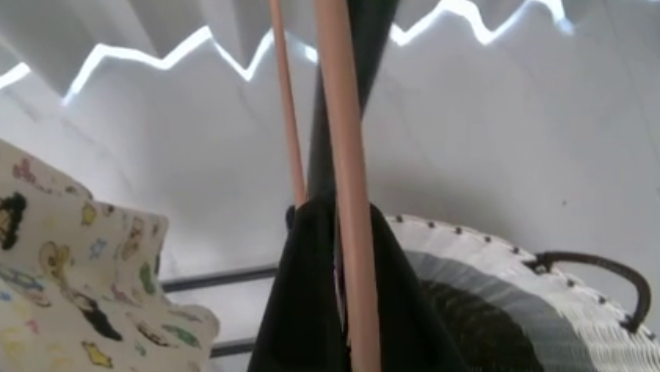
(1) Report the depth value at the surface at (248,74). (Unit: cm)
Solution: 119.8 cm
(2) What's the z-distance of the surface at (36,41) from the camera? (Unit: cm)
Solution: 102.6 cm
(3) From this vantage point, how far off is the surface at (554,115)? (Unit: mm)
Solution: 1234 mm
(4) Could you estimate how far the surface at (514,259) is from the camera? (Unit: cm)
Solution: 66.8 cm
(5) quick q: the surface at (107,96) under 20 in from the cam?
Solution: no
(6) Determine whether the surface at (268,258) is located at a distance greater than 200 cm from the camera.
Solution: no
